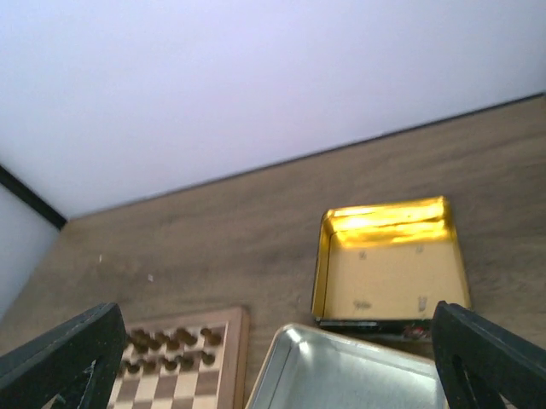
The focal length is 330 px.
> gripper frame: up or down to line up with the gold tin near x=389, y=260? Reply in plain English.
To aim directly at the gold tin near x=389, y=260, the end effector must shift, in its own frame, down.
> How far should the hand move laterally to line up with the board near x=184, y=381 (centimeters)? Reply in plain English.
The side-to-side move that centers the gripper on the board near x=184, y=381 is 11.6 cm to the left.
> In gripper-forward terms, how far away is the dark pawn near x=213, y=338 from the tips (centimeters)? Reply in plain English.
For the fingertips to be even with the dark pawn near x=213, y=338, the arm must advance 24.8 cm.
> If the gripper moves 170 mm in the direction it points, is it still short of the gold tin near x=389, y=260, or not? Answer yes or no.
Yes
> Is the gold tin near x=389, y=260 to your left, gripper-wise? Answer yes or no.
No
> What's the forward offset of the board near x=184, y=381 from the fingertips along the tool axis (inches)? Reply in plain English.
The along-axis distance from the fingertips to the board near x=184, y=381 works out to 8.5 in.
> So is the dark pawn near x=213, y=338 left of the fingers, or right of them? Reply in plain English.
Relative to the gripper, the dark pawn near x=213, y=338 is on the left.
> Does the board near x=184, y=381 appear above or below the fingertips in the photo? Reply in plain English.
In the photo, the board near x=184, y=381 is below the fingertips.
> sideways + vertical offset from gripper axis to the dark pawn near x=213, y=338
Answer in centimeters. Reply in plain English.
In the end effector's frame, pointing the fingers straight at the dark pawn near x=213, y=338 calls for a shift of 8.1 cm to the left and 27.4 cm down.
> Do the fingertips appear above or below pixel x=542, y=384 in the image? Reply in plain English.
The fingertips appear above pixel x=542, y=384 in the image.
